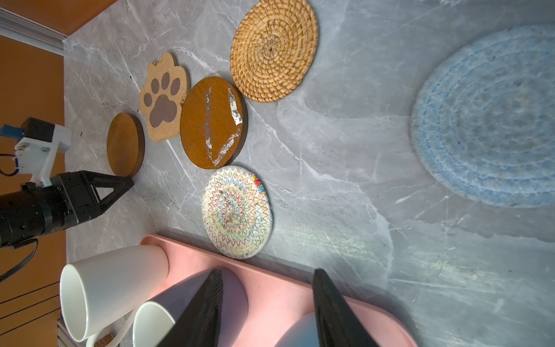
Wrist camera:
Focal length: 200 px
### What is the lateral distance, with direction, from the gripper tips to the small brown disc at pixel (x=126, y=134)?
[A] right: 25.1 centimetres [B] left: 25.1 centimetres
B

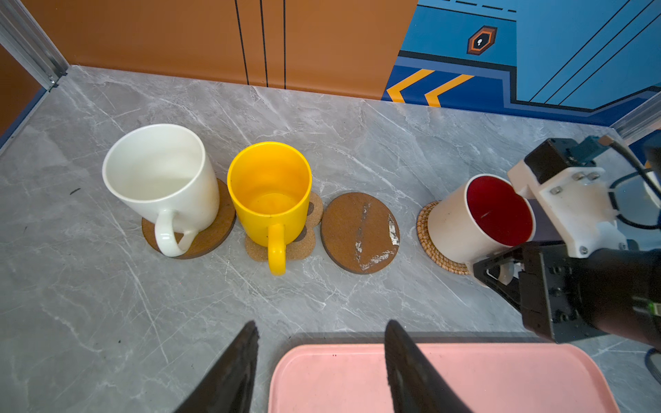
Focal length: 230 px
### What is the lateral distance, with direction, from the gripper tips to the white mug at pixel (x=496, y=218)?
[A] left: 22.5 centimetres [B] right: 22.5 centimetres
B

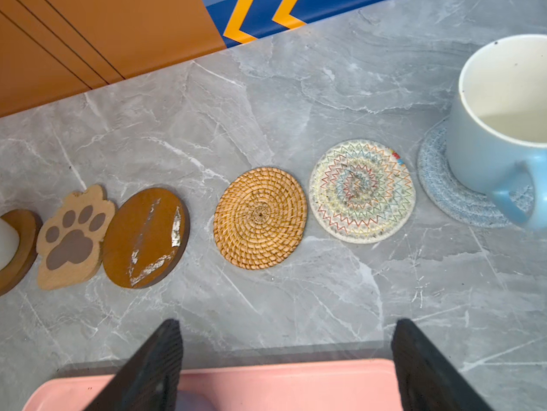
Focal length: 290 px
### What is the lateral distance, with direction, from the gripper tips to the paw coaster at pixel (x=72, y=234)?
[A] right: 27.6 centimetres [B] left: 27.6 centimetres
B

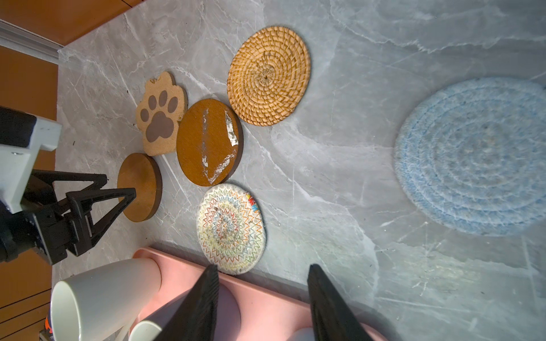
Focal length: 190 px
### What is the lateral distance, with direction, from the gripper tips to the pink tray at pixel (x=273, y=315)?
Right: 1.0 centimetres

